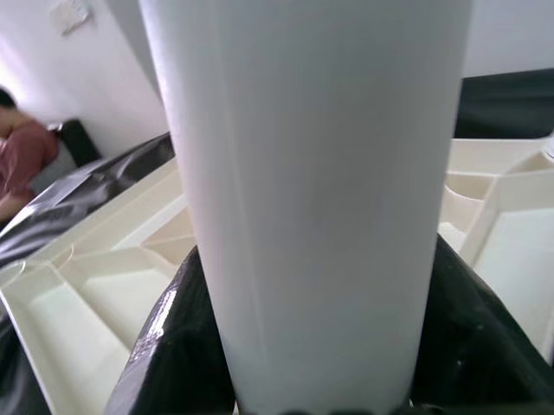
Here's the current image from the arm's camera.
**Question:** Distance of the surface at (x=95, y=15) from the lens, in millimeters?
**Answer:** It's 894 mm away.

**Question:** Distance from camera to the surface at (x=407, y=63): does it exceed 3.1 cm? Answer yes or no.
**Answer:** Yes.

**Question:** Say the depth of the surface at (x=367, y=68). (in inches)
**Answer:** Maybe 1.8 in.

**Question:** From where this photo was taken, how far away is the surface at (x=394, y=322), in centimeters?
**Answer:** Maybe 5.5 cm.

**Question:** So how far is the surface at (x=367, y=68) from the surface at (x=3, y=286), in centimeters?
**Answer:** Close to 37.2 cm.

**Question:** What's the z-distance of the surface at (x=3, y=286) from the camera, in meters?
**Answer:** 0.304 m, roughly.

